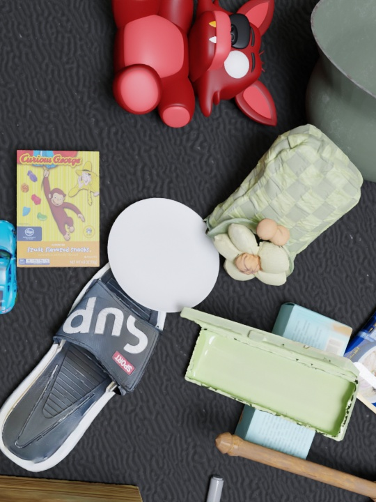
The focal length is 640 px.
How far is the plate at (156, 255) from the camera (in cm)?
72.6
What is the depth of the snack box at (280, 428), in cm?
73.5
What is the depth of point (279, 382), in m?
0.631
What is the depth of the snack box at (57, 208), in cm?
71.4
